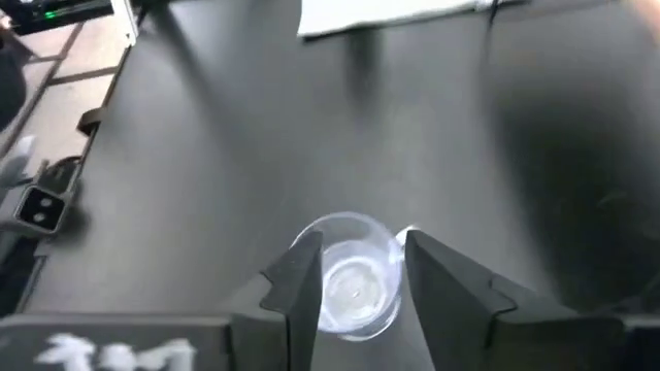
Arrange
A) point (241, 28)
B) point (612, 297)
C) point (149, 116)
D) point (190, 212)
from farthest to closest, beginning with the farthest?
point (241, 28), point (149, 116), point (190, 212), point (612, 297)

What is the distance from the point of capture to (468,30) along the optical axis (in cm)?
39.9

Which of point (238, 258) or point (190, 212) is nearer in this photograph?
point (238, 258)

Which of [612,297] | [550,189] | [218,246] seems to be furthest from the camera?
[218,246]

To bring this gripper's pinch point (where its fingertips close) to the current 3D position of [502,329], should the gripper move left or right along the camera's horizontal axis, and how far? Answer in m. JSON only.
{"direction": "right", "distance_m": 0.018}

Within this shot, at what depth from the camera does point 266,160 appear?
367 mm

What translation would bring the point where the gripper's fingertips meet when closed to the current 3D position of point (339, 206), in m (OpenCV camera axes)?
(-0.002, 0.000, 0.212)

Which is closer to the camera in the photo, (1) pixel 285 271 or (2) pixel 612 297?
(1) pixel 285 271

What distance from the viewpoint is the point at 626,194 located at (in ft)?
0.890

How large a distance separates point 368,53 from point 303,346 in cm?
40.2

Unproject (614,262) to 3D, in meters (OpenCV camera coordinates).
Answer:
(0.215, 0.057, 0.250)

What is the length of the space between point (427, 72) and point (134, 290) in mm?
386

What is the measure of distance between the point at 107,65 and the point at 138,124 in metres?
0.175

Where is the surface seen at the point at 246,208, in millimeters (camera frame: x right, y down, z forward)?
(-86, 22, 341)

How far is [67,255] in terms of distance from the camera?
360mm

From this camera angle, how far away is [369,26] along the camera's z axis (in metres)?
0.440

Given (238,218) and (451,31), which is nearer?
(238,218)

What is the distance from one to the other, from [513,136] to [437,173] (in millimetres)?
82

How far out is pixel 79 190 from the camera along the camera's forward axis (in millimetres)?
404

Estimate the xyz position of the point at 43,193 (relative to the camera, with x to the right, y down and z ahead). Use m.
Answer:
(-0.324, 0.007, 0.371)

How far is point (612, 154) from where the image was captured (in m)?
0.290

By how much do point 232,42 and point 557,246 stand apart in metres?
0.471

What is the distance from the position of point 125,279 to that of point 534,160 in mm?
411

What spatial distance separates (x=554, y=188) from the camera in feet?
0.939

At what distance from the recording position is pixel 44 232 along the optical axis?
0.362m

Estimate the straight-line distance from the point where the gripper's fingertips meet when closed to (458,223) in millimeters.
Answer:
207

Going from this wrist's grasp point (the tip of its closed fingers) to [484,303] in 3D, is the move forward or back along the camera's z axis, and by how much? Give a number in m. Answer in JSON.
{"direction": "back", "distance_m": 0.049}
